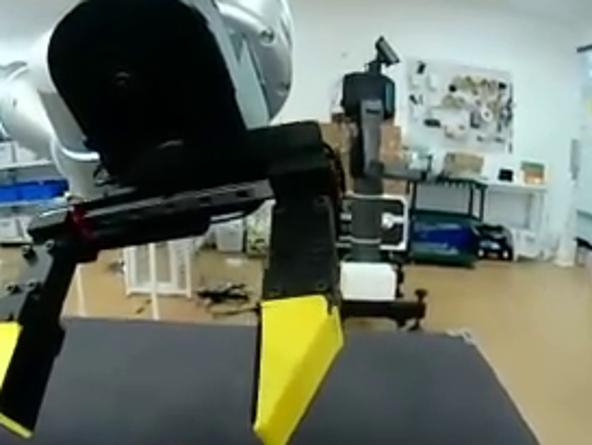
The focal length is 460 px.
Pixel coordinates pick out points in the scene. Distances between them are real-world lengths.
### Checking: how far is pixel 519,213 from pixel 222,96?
445 centimeters

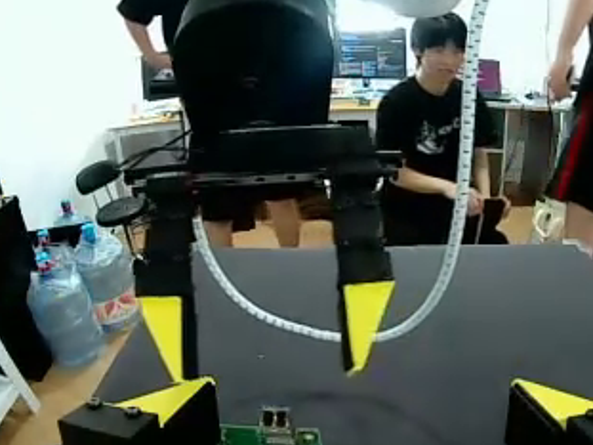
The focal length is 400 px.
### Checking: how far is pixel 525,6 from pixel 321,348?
283 centimeters

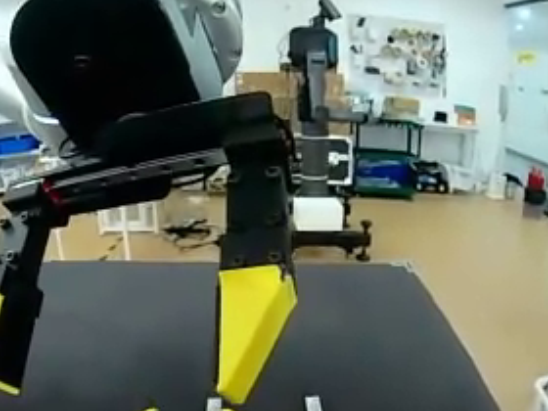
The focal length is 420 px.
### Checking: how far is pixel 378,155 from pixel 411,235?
117 centimeters

